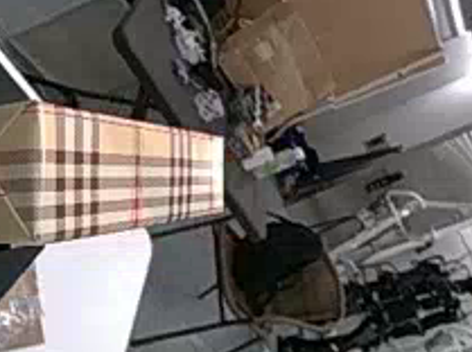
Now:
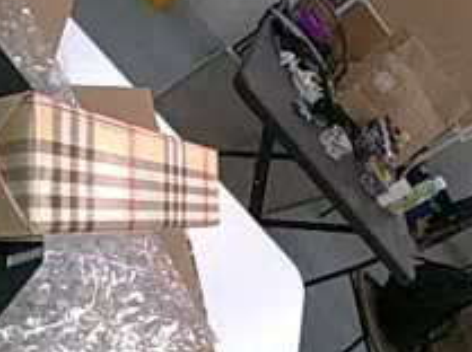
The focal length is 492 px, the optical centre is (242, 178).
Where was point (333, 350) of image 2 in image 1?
[189, 294]
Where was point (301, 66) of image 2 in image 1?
[185, 25]
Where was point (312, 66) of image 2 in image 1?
[198, 26]
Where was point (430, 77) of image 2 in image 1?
[305, 54]
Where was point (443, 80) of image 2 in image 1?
[317, 58]
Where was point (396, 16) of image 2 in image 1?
out of view
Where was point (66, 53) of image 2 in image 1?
out of view
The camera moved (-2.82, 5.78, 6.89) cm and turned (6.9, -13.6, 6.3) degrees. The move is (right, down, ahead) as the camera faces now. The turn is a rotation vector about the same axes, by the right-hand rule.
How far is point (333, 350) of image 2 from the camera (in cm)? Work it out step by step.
Match in image 1: (189, 294)
Lens distortion: small
Without the rotation = (189, 294) rotated by (-6.9, 13.6, -6.3) degrees = (324, 359)
Parallax in x = 324 - 333 = -9 px, too small to triangulate
Depth by eye ≈ 236.9 cm
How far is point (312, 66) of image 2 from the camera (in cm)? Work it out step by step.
Match in image 1: (198, 26)
Lens distortion: small
Without the rotation = (198, 26) rotated by (-6.9, 13.6, -6.3) degrees = (302, 88)
Parallax in y = 88 - 66 = 22 px
Pixels from centre = 88 - 178 = -90 px
Depth = (focal length × move down - pixels from centre × move ahead) / parallax = (492 × 5.78 - (-90) × 6.89) / 22 = (2843.76 - (-620.1)) / 22 = 3463.86 / 22 = 157.4 cm
